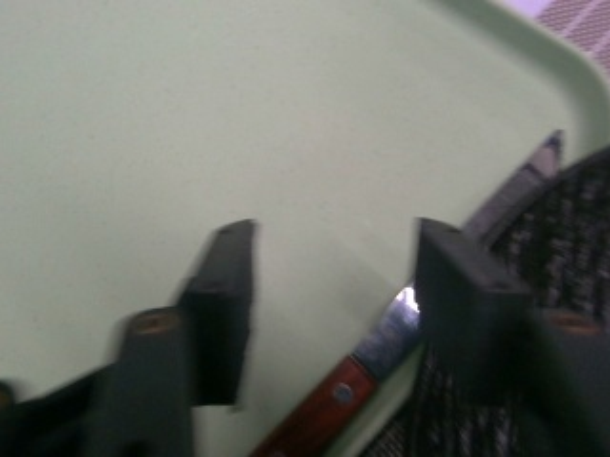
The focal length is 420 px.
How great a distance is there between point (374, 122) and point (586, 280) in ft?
0.282

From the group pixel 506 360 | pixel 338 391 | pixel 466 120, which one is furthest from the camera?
pixel 466 120

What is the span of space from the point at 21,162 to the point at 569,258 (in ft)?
0.661

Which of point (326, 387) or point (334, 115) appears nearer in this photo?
point (326, 387)

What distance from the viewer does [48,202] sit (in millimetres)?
161

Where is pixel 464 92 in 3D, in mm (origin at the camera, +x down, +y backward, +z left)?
(-51, -157, -60)

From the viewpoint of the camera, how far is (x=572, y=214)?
0.121 m

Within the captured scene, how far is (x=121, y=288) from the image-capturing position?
150 millimetres

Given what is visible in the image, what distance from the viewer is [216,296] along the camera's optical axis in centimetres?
6.9

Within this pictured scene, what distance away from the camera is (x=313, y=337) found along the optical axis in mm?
139

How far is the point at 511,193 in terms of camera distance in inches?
5.69

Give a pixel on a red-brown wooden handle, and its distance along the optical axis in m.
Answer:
[313, 408], 0.132 m

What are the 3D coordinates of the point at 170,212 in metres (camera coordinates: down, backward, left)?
(-0.006, -0.155, 0.051)

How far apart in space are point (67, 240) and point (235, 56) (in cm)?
9.9

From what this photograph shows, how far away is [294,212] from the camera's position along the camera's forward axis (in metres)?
0.151

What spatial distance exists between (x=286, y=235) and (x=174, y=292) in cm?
4.5

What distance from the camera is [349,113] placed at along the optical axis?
0.523 ft
